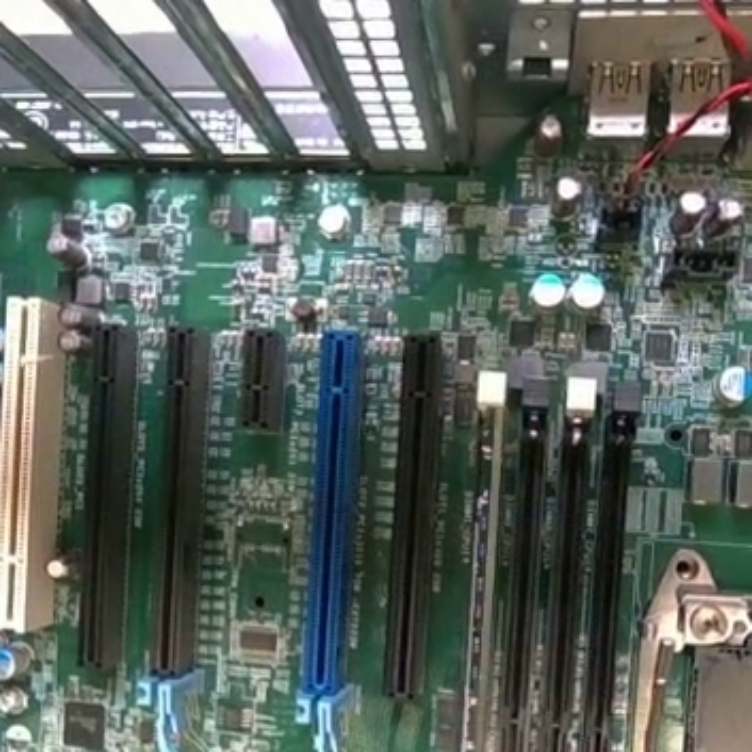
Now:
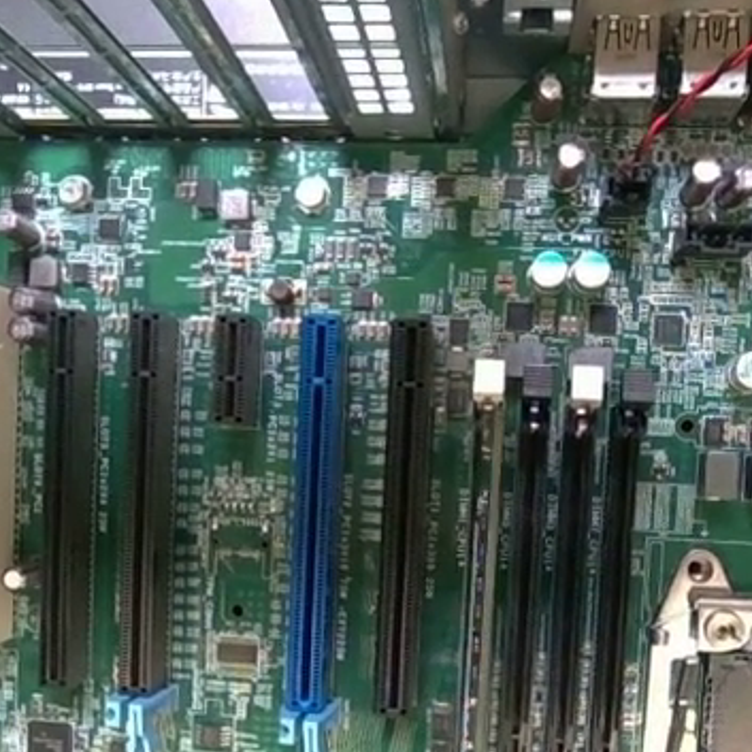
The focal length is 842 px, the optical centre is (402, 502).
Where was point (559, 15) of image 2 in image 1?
[557, 64]
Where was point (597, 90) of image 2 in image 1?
[593, 129]
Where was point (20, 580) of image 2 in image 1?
[62, 569]
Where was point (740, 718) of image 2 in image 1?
[724, 708]
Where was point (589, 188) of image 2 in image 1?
[586, 217]
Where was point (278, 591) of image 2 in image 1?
[297, 583]
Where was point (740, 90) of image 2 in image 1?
[722, 130]
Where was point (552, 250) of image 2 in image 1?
[552, 273]
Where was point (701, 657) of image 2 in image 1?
[688, 649]
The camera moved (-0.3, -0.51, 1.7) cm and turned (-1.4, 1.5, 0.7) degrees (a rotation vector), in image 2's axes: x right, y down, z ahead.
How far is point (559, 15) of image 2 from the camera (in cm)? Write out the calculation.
Match in image 1: (557, 64)
Lens distortion: small
With the camera's turn undone = (557, 64) rotated by (1.4, -1.5, -0.7) degrees = (531, 38)
Parallax in x = 531 - 559 = -28 px
Pixels from centre = 531 - 402 = 129 px
Depth = (focal length * move right - pixels from centre * move ahead) / parallax = (842 * (-0.3) - 129 * 1.7) / (-28) = (-252.6 - 219.3) / (-28) = -471.9 / (-28) = 16.9 cm
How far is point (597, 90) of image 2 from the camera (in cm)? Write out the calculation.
Match in image 1: (593, 129)
Lens distortion: small
With the camera's turn undone = (593, 129) rotated by (1.4, -1.5, -0.7) degrees = (567, 104)
Parallax in x = 567 - 597 = -30 px
Pixels from centre = 567 - 402 = 165 px
Depth = (focal length * move right - pixels from centre * move ahead) / parallax = (842 * (-0.3) - 165 * 1.7) / (-30) = (-252.6 - 280.5) / (-30) = -533.1 / (-30) = 17.8 cm
